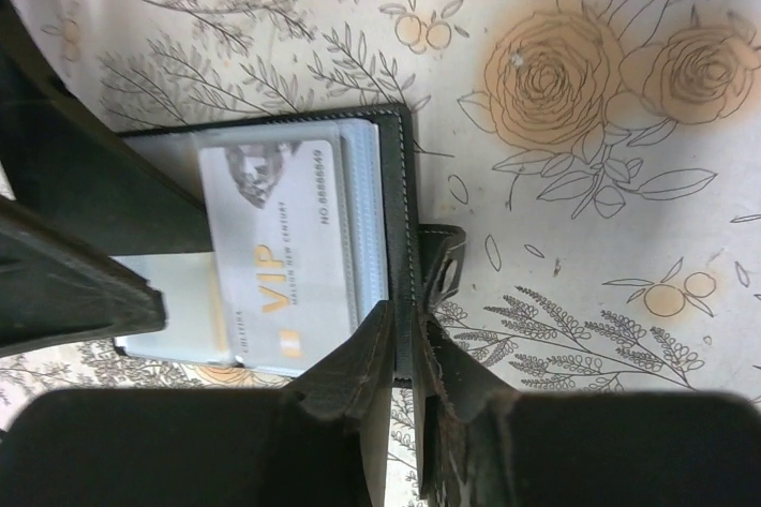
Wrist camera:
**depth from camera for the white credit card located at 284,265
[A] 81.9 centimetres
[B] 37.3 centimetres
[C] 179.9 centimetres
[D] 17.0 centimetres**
[D]

